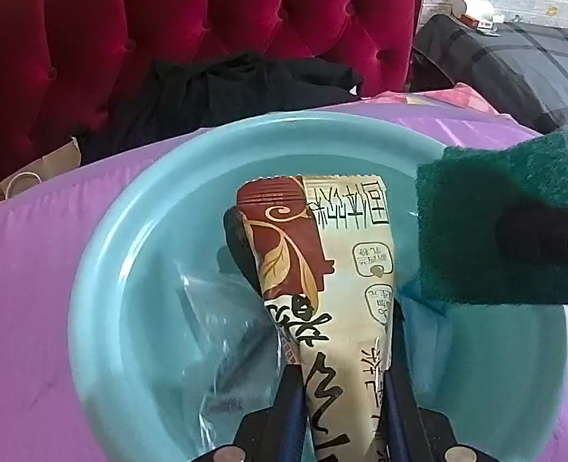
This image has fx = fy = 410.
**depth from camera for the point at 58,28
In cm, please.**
72.2 centimeters

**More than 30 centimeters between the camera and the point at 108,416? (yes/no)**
no

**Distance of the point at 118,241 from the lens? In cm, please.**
22.2 centimeters

